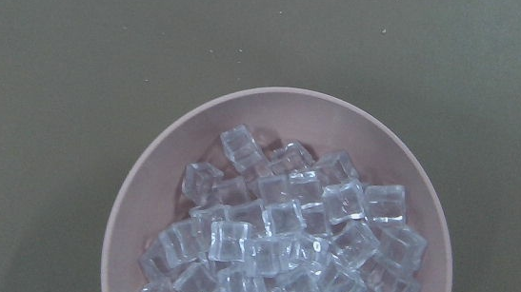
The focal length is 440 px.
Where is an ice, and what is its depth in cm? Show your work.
Pixel: (229, 234)
Endpoints: (228, 260), (232, 222)
Apparent size = √((232 - 228)² + (260 - 222)²) = 38 px
Physical size ≈ 2.3 cm
Distance = focal length × physical size / apparent size = 440 × 2.3 / 38 = 26.6 cm
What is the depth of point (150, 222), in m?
0.289
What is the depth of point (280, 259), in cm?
27.6
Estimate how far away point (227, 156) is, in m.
0.299
